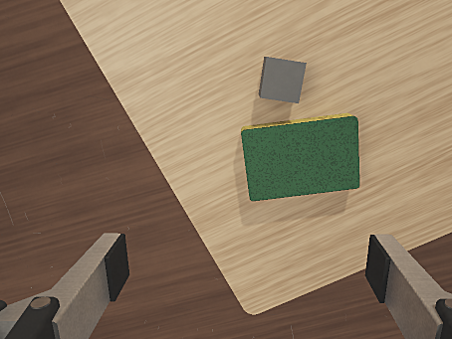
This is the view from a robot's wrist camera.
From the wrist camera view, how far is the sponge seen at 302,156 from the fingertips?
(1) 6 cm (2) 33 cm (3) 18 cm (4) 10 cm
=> (3) 18 cm
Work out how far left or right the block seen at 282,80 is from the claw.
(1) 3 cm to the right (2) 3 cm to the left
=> (1) 3 cm to the right
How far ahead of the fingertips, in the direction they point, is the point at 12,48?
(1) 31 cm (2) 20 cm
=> (2) 20 cm
